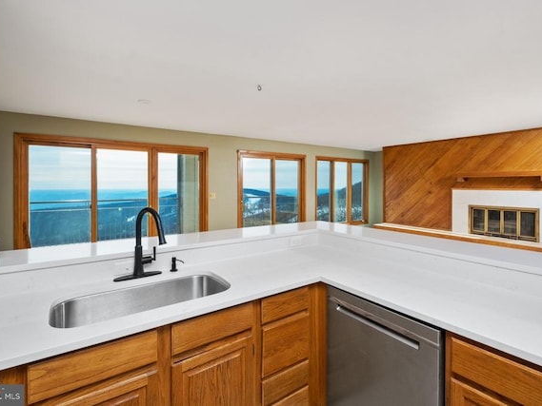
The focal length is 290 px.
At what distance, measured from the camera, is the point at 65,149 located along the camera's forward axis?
4.11m

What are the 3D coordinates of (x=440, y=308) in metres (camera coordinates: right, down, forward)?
(0.73, 0.46, 1.28)

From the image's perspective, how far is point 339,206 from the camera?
292 inches

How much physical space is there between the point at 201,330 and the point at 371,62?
2.27m

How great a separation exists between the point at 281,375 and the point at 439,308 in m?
0.87

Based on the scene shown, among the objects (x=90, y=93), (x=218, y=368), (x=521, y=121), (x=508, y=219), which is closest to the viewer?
(x=218, y=368)

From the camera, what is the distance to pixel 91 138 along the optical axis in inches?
165

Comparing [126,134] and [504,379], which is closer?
[504,379]

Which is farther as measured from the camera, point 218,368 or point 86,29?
point 86,29

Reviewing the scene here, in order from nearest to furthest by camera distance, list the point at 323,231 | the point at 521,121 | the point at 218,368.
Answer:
the point at 218,368 → the point at 323,231 → the point at 521,121

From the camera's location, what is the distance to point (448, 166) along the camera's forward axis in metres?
5.90

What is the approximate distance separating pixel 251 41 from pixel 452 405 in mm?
2224

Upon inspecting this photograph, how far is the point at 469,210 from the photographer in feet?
18.2

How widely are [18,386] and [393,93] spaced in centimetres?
350

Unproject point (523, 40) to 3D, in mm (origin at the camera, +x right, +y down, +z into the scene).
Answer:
(1696, -1096, 1995)

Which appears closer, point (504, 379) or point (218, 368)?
point (504, 379)

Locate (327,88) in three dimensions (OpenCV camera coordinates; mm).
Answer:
(561, -1149, 2922)

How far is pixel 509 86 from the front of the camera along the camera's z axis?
2859 mm

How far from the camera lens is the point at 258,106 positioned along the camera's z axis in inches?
138

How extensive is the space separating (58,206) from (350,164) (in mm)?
6314

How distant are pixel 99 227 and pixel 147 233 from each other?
696 mm

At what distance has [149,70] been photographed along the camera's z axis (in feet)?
7.99

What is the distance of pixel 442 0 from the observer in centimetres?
157
